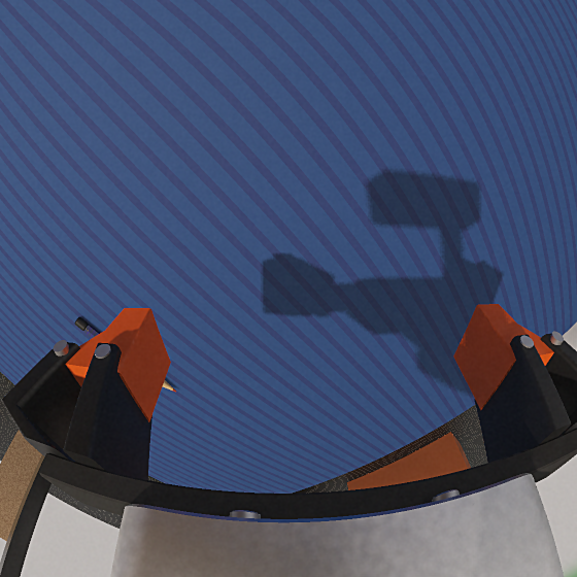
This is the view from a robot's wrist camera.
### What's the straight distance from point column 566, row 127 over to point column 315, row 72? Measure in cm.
20 cm

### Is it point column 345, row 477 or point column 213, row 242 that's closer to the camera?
Point column 213, row 242

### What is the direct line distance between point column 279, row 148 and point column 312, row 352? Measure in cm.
14 cm

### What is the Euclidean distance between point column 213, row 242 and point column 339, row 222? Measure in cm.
8 cm

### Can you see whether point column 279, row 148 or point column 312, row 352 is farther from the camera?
Point column 312, row 352

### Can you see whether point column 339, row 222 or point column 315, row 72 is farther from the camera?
Point column 339, row 222

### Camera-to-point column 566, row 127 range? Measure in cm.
13 cm

